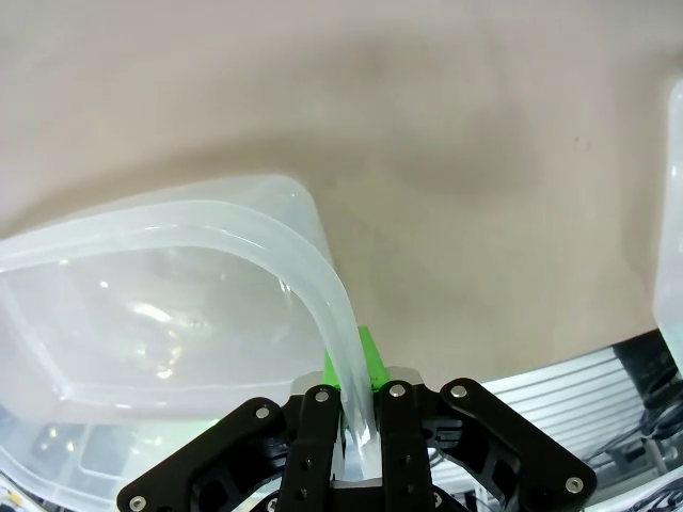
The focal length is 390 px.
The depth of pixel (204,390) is 246 mm.
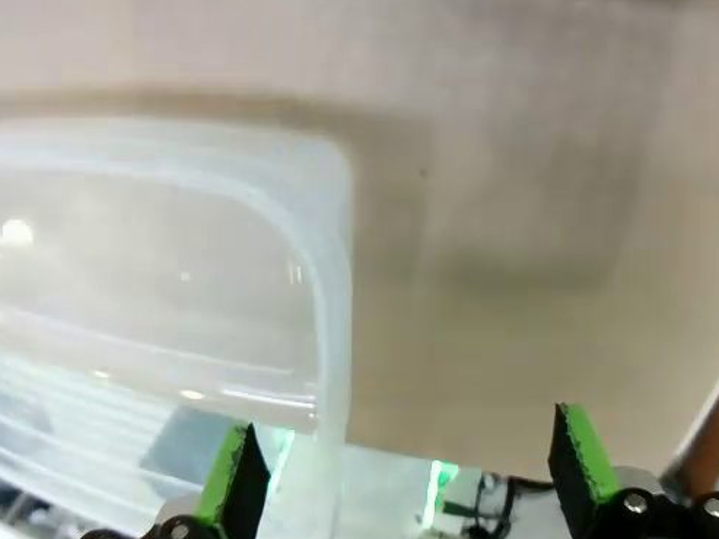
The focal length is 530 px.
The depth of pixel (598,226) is 215 mm.
